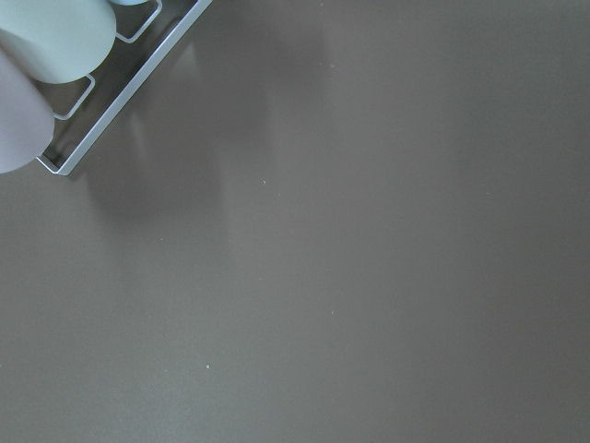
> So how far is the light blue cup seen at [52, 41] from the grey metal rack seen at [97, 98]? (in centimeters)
11.6 cm
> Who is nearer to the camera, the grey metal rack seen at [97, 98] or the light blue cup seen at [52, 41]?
the light blue cup
